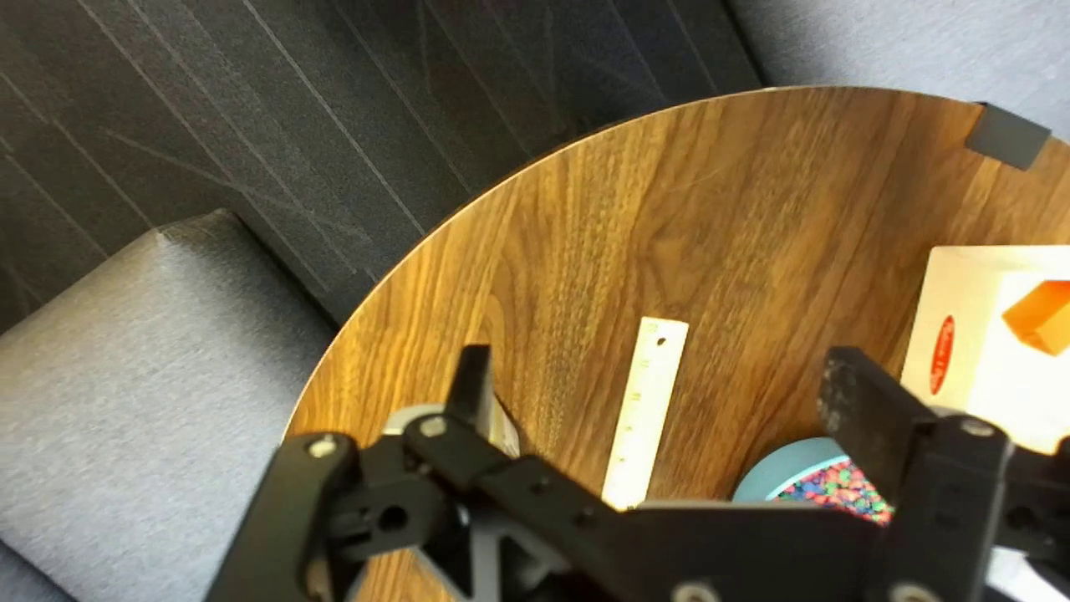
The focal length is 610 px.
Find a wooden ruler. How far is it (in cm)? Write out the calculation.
Pixel: (663, 333)
Edge pixels: (621, 409), (664, 418)
Apparent size = sqrt((664 - 621)^2 + (418 - 409)^2) = 44 px
Real size ≈ 3.1 cm
Depth = focal length * real size / apparent size = 610 * 3.1 / 44 = 43.0 cm
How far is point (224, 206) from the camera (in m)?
1.372
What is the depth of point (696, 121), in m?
0.365
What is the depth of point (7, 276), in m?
1.387
